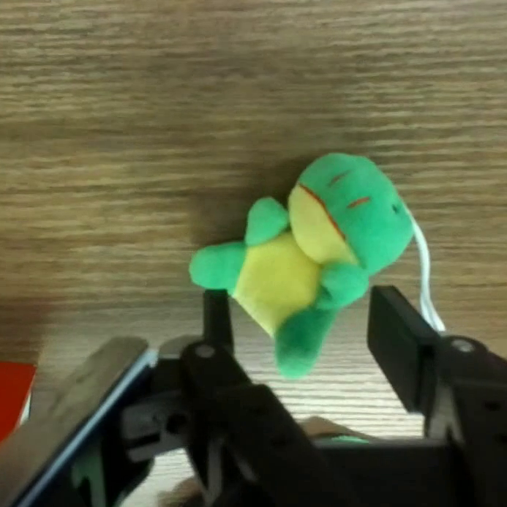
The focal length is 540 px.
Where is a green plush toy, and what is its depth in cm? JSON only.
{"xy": [295, 271], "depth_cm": 16.1}
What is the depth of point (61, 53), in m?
0.16
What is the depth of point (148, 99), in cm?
16.8
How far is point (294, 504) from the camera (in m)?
0.07
